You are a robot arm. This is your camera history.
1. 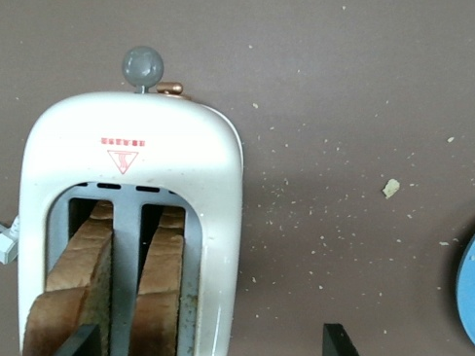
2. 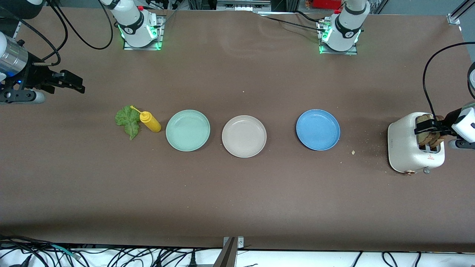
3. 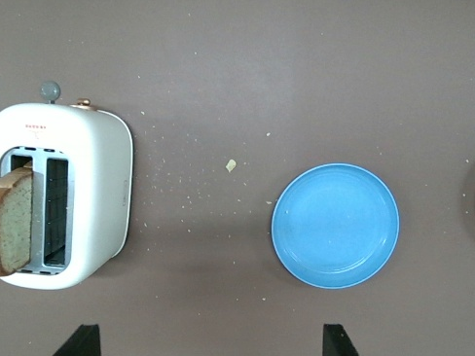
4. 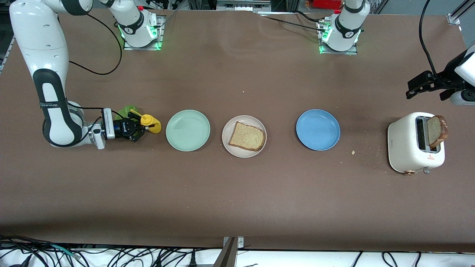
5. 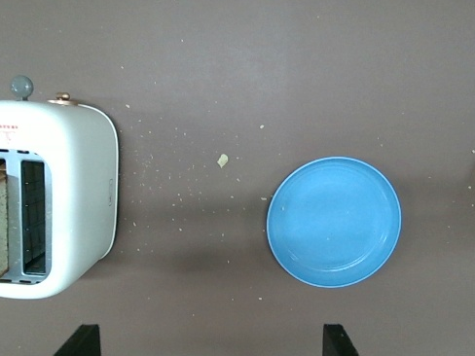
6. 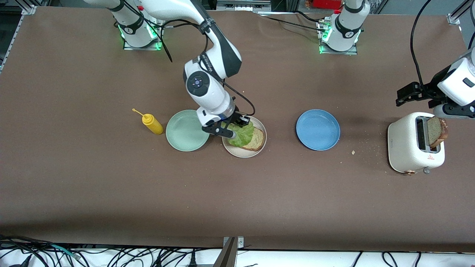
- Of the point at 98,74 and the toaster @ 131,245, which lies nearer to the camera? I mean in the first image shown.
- the toaster @ 131,245
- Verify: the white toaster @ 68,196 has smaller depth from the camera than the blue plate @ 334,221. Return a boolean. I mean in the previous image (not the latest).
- true
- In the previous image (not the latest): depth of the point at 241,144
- ~55.7 cm
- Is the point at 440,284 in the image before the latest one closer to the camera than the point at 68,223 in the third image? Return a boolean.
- false
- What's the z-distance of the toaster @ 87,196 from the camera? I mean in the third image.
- ~43.6 cm
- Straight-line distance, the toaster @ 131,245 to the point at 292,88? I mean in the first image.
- ~22.2 cm
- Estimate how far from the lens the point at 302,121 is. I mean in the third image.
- ~58.8 cm
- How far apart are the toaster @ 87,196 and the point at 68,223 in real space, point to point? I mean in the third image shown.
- ~3.9 cm
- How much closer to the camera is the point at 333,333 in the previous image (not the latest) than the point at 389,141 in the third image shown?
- 45.5 cm
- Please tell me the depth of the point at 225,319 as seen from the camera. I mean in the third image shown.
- ~61.7 cm
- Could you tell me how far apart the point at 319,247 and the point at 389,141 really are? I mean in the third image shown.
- ~19.9 cm
